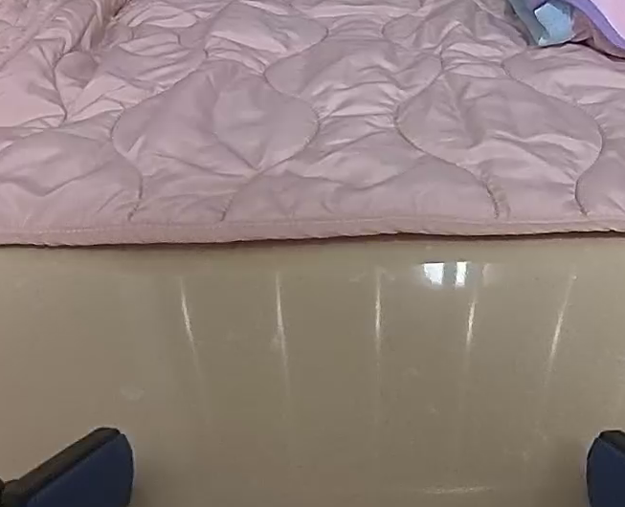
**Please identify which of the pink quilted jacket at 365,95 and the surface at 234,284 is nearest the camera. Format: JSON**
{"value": "surface at 234,284"}

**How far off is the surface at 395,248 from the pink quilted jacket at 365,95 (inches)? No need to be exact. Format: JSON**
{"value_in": 4}

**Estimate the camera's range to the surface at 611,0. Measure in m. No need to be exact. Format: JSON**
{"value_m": 0.35}

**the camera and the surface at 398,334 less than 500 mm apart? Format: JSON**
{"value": true}

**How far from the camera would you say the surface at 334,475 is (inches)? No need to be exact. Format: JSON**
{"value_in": 6}

